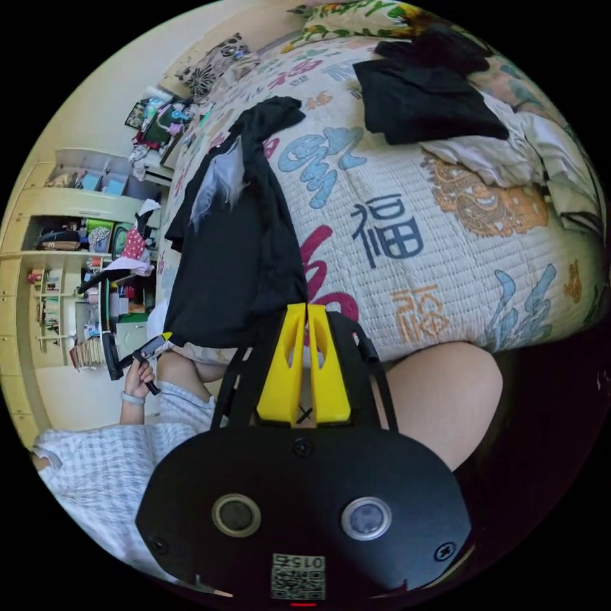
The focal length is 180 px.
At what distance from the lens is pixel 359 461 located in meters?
0.040

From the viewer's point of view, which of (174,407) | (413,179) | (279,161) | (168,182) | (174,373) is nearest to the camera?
(413,179)

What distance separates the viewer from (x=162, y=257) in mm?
742

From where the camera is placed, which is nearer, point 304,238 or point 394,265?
point 394,265

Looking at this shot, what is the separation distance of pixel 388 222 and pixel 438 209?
2.89 inches

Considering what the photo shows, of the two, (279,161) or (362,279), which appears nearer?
(362,279)

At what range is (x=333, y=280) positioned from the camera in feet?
0.845

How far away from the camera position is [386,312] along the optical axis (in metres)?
0.220

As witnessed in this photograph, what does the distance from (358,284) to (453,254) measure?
0.435 ft

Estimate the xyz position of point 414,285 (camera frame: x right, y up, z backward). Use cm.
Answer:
(13.2, 3.0, -19.6)

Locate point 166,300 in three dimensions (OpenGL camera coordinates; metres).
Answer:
(-0.613, 0.043, -0.640)

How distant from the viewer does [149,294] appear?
8.037 feet

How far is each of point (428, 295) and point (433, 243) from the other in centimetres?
6.6

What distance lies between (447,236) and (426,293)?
8.0cm

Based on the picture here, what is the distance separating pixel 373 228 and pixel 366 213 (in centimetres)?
2.5

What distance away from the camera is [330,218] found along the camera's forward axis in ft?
0.838

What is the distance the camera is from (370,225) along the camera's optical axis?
22.3 cm

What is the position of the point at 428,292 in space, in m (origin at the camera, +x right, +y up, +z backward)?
(0.148, 0.021, -0.188)

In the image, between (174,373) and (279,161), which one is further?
(174,373)

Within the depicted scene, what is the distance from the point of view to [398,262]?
8.07 inches

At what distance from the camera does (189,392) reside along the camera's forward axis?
486mm

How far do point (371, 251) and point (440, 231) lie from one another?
9.7cm

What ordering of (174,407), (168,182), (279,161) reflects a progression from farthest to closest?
1. (168,182)
2. (174,407)
3. (279,161)
